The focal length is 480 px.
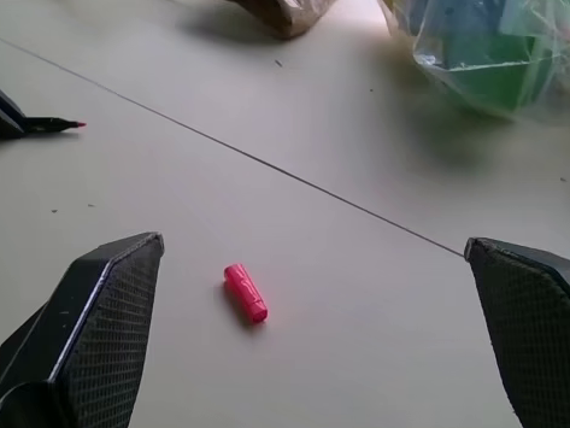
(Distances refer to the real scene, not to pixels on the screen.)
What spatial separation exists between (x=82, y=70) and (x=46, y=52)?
0.053 m

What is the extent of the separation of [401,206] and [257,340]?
133 millimetres

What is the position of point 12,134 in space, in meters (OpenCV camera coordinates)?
(-0.193, -0.057, 0.323)

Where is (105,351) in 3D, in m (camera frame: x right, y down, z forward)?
(-0.027, 0.020, 0.068)

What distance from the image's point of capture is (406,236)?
283 millimetres

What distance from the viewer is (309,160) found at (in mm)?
333

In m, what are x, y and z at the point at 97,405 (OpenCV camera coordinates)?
(-0.027, 0.027, 0.064)

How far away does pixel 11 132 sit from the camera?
322 millimetres

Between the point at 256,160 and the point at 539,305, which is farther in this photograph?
the point at 256,160

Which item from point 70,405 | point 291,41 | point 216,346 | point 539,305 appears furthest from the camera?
point 291,41

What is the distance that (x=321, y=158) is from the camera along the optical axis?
0.336 metres

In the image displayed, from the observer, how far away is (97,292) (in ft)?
0.227

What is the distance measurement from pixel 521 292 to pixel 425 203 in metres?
0.226

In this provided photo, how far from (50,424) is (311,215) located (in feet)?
0.794

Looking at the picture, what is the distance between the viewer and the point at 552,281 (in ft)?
0.252

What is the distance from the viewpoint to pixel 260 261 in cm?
26.1

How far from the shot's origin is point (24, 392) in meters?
0.055

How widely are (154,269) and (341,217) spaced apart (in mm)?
205

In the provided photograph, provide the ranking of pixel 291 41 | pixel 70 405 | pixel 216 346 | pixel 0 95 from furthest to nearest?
pixel 291 41, pixel 0 95, pixel 216 346, pixel 70 405

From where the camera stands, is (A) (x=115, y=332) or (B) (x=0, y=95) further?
(B) (x=0, y=95)

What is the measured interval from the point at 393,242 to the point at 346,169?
0.071 metres

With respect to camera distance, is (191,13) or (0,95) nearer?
(0,95)

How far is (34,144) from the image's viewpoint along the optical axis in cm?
32.3
